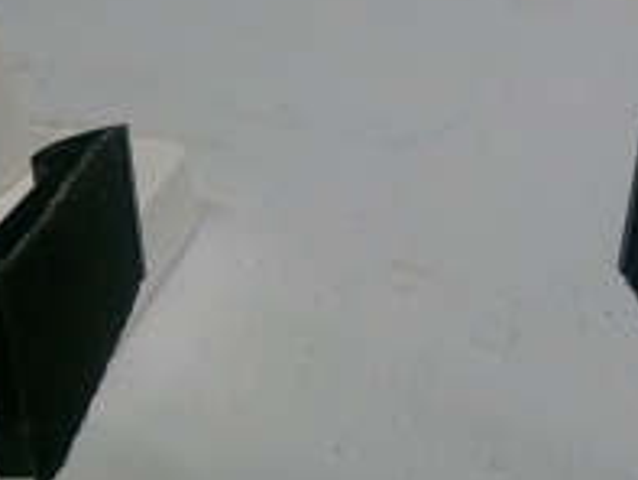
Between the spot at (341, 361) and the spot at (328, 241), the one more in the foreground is the spot at (341, 361).
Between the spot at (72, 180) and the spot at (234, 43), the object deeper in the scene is the spot at (234, 43).
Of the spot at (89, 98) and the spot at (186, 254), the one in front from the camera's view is the spot at (186, 254).
